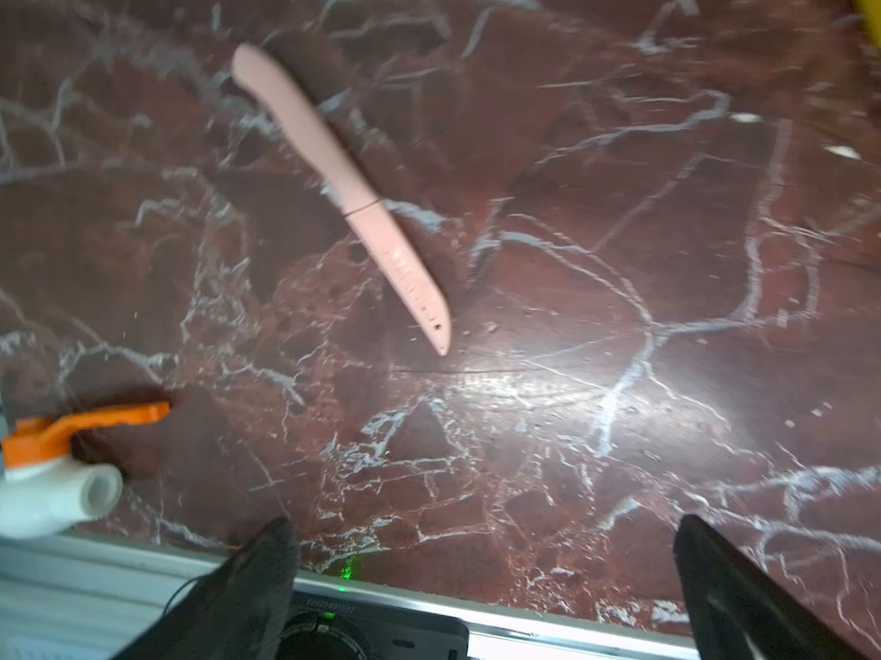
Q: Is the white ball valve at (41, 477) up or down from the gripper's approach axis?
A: Down.
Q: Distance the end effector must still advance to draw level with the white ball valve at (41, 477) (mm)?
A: Roughly 102mm.
